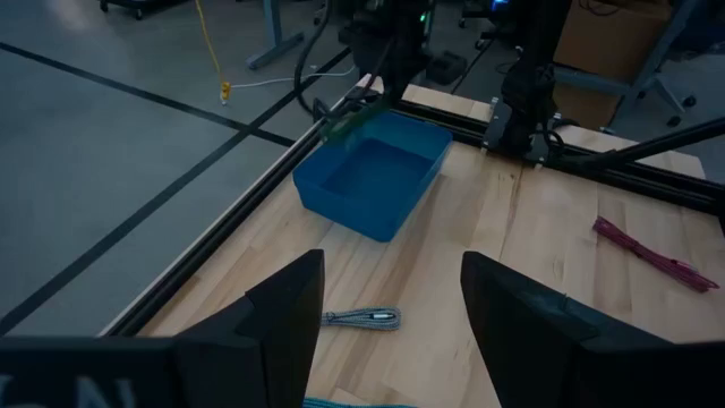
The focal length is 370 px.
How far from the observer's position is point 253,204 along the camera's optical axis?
0.61 meters

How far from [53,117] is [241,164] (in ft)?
4.49

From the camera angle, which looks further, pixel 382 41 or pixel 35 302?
pixel 35 302

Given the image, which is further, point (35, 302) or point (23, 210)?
point (23, 210)

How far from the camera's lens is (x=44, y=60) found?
2.83 m

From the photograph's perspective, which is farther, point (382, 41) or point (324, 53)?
point (324, 53)

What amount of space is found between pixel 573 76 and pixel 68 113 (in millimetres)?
3143

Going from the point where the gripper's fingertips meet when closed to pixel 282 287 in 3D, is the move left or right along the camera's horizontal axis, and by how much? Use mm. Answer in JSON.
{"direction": "left", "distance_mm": 28}

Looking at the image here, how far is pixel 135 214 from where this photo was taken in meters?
1.77

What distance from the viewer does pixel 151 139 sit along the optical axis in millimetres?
2196

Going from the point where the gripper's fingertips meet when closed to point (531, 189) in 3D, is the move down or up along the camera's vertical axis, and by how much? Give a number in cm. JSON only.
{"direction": "up", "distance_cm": 5.1}

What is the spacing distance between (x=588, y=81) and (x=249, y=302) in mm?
2528

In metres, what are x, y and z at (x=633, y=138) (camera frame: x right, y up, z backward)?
(1.802, 0.460, -2.434)

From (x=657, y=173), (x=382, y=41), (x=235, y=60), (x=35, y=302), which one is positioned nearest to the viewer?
(x=382, y=41)

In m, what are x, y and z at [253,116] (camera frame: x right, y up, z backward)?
(-0.739, 0.603, -2.420)

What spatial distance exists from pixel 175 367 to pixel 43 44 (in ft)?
13.68

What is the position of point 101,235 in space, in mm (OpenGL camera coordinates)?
(-1215, -128, -1675)

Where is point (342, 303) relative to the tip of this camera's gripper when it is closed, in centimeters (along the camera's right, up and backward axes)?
(-4.0, -11.0, -38.6)

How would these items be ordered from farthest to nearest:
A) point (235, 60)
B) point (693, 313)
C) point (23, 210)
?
point (235, 60) → point (23, 210) → point (693, 313)

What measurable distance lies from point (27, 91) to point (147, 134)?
1113 millimetres

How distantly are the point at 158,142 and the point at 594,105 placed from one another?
2660mm

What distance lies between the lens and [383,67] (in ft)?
1.57

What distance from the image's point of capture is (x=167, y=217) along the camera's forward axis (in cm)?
176.6

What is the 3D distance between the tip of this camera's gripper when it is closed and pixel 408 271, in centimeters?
43.5

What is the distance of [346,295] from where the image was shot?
1.655ft

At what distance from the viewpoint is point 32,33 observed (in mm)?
3119

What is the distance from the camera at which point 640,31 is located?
189.6 cm
